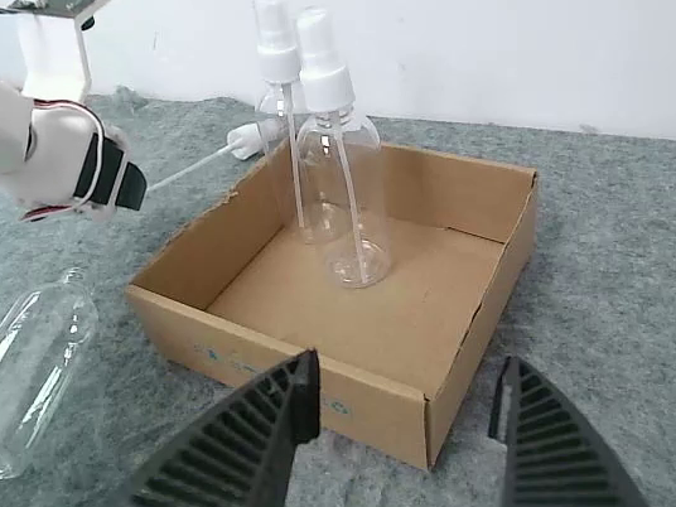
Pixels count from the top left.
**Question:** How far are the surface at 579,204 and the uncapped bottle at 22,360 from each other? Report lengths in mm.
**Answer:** About 416 mm

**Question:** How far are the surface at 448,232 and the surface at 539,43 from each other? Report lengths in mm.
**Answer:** About 203 mm

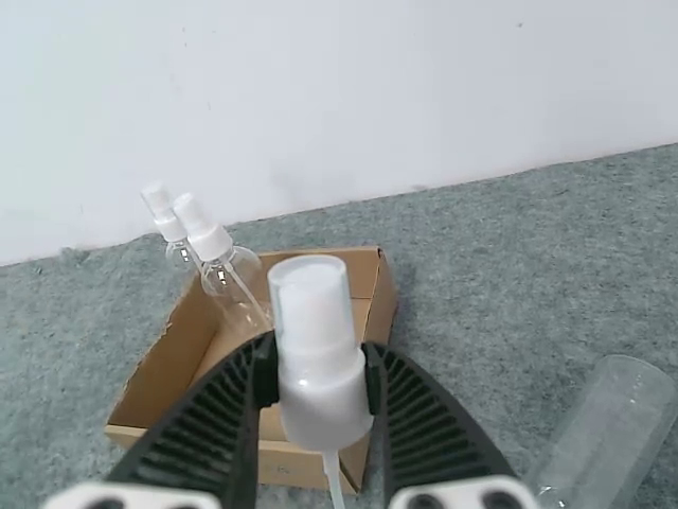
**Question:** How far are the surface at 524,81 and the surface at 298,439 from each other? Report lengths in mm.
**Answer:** About 491 mm

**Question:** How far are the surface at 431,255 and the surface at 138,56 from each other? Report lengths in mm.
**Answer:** About 377 mm

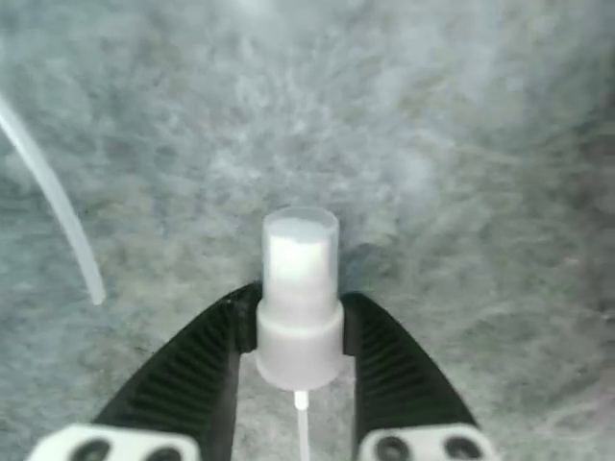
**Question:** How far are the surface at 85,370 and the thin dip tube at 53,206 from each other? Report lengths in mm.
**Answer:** About 59 mm

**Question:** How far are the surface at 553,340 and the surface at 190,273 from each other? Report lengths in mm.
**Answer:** About 101 mm

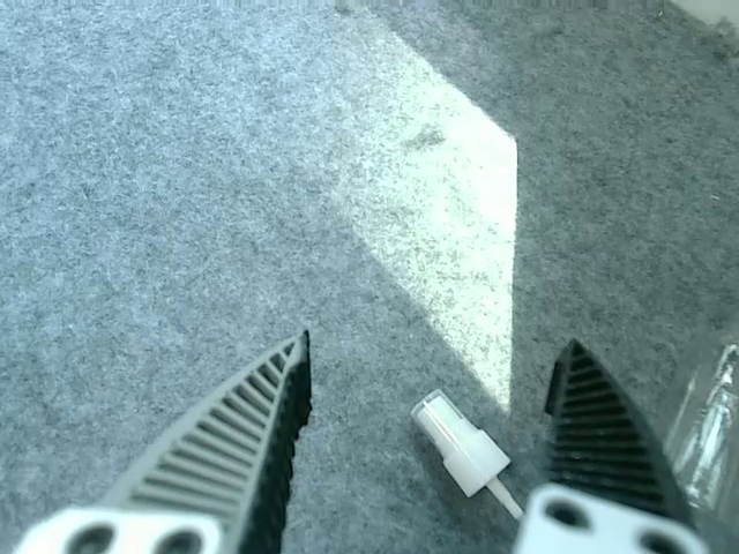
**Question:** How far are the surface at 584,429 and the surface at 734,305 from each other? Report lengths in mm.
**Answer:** About 200 mm

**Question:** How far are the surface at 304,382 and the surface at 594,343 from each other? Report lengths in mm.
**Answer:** About 157 mm

